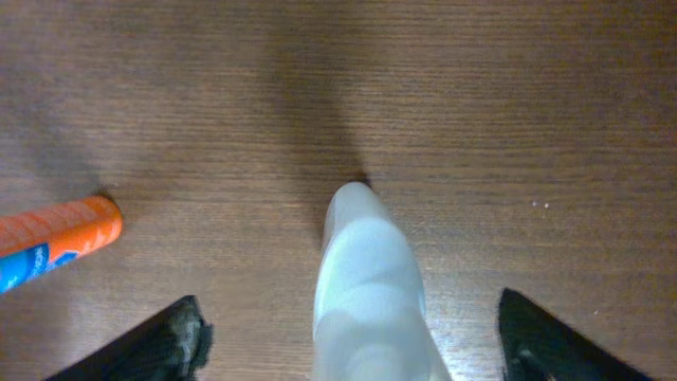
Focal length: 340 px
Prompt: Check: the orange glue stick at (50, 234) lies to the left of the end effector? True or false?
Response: true

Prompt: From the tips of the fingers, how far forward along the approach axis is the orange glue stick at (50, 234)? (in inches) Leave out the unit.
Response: 1.9

